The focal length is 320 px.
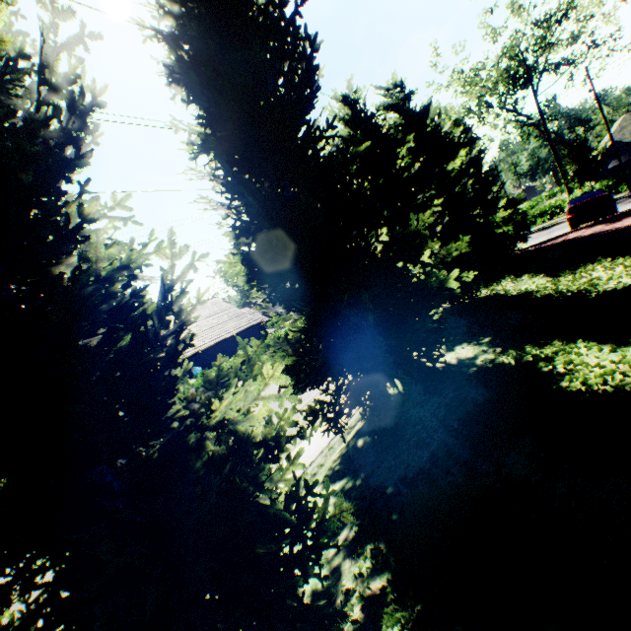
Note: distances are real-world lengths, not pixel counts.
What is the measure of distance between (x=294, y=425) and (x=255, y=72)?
6.58m

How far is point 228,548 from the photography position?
301 centimetres

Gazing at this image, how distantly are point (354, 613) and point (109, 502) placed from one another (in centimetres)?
309

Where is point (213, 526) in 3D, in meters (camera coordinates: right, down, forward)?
(-0.83, 1.73, 2.57)

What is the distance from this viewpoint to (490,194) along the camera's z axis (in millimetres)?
19391

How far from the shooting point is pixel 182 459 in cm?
382

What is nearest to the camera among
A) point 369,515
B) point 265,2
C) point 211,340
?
point 369,515

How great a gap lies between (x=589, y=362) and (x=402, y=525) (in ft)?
12.9

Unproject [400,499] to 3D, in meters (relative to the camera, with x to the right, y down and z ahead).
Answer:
(1.27, 2.75, 4.71)

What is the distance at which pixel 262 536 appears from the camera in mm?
2836

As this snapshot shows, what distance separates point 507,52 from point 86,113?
43.6m

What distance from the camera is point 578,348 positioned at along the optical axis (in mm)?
5586

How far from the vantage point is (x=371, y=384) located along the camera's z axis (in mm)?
7188

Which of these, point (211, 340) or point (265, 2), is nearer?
point (265, 2)

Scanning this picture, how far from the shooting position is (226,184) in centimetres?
742

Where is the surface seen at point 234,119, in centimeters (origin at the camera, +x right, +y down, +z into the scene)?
(-163, -391, 631)

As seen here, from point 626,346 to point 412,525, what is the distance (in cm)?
429

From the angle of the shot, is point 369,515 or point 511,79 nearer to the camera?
point 369,515

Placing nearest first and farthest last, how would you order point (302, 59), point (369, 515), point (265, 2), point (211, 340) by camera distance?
point (369, 515) < point (302, 59) < point (265, 2) < point (211, 340)

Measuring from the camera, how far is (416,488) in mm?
4832

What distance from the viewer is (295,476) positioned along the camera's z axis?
3791mm

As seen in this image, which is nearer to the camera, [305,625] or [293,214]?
[305,625]

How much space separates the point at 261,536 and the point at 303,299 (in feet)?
17.6
